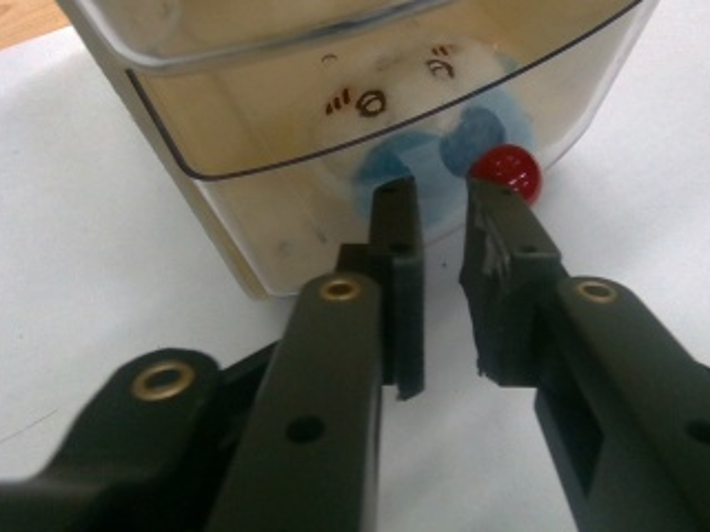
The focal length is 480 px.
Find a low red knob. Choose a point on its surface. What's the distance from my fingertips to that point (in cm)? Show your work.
Where the fingertips would meet: at (429, 245), depth ≈ 10.8 cm
Low red knob: at (506, 169), depth ≈ 9.9 cm
Ahead = object depth - fingertip depth = 9.9 - 10.8 = -0.9 cm
Right of the fingertips ≈ 1.5 cm
Down from the fingertips ≈ -1.5 cm
Straight-line distance = sqrt(ahead^2 + right^2 + down^2) = sqrt((-0.9)^2 + 1.5^2 + (-1.5)^2) = 2.3 cm
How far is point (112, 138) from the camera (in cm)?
18.2
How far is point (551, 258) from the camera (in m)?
0.083
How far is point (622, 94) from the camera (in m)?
0.199
